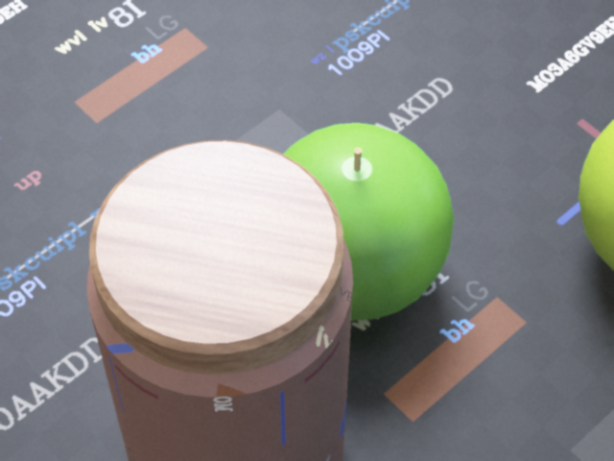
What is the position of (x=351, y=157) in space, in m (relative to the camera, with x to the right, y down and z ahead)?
(0.015, -0.025, 0.472)

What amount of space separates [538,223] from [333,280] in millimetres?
196

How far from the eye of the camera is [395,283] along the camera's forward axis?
0.472m

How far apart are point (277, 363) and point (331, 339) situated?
0.017 meters

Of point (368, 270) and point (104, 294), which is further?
point (368, 270)

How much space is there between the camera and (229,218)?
367 mm

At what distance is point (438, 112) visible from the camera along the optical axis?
0.565 metres

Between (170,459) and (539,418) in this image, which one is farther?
(539,418)

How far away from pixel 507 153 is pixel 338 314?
0.663 feet

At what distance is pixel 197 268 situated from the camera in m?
0.359

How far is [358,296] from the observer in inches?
18.58

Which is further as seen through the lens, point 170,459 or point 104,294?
point 170,459

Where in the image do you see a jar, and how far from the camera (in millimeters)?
(223,307), 352 millimeters

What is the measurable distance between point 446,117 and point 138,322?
245mm

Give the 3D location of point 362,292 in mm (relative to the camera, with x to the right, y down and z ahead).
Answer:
(19, 21, 471)

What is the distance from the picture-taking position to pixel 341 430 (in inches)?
17.20

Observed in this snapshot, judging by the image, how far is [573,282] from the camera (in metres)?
0.521

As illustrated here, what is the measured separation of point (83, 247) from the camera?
1.736 ft
